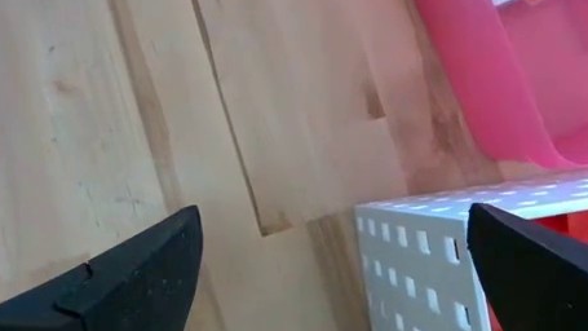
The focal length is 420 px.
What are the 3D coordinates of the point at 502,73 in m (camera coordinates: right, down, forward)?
(0.098, -0.044, 0.194)

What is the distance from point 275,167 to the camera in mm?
234

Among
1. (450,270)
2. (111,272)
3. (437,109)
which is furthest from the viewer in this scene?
(437,109)

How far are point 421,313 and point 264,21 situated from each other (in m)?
0.173

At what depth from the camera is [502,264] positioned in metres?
0.091

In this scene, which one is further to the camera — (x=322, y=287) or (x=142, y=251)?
(x=322, y=287)

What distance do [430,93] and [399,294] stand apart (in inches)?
4.91

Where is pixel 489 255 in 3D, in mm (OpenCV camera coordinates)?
(45, 21, 96)

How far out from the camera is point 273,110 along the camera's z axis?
9.28 inches

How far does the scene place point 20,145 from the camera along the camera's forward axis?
219mm

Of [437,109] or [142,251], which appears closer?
[142,251]

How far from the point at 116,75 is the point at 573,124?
27.1 centimetres

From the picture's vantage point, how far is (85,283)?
2.68 inches

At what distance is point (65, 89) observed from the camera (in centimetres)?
22.4

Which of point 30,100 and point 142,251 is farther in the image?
point 30,100

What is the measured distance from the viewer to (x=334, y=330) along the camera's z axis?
23.0 cm

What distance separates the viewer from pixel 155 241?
8.5 centimetres

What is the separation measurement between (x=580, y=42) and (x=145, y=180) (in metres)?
0.279

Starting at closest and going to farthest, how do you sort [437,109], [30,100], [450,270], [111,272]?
1. [111,272]
2. [450,270]
3. [30,100]
4. [437,109]

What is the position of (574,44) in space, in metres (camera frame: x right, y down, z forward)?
(0.179, -0.077, 0.260)

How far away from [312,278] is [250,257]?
3.6 cm

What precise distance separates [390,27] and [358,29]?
20 millimetres

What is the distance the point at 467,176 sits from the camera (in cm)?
24.6
